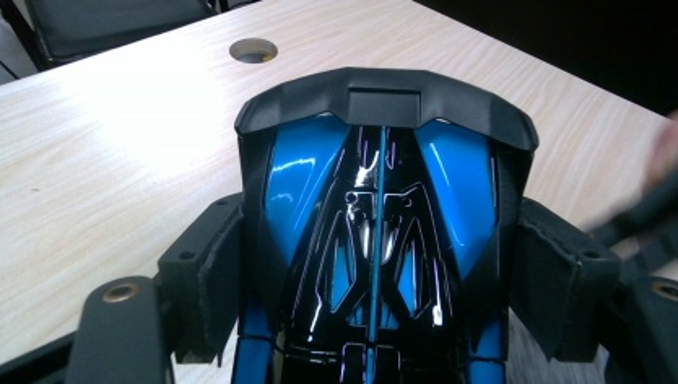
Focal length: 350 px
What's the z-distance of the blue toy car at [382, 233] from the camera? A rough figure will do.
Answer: Estimated at 8 cm.
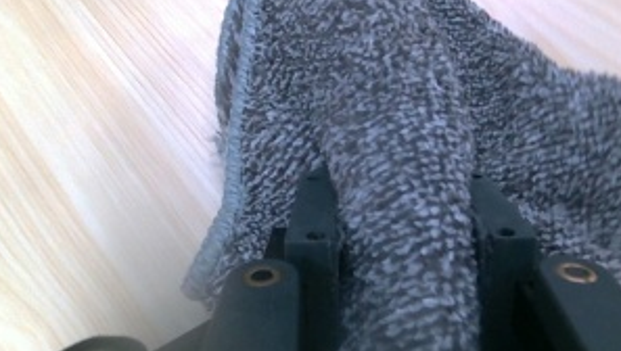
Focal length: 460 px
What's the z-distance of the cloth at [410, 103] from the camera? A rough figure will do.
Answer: Estimated at 9 cm.
